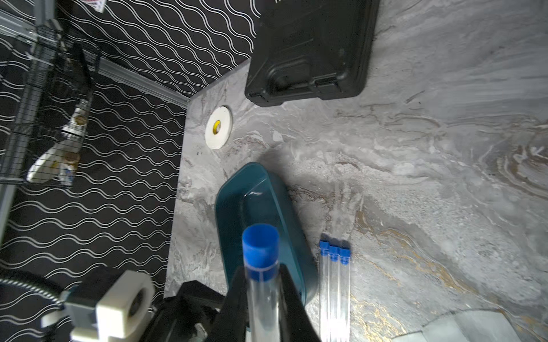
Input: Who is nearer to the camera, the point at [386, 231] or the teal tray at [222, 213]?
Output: It looks like the point at [386, 231] is nearer.
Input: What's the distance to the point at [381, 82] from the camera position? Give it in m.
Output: The depth is 0.290 m.
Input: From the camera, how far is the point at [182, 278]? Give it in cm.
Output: The depth is 58.3 cm.
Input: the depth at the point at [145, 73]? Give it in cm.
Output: Approximately 67.6 cm.
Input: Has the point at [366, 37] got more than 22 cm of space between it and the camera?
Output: yes
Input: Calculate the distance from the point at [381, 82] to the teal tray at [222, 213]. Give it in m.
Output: I get 0.367 m.
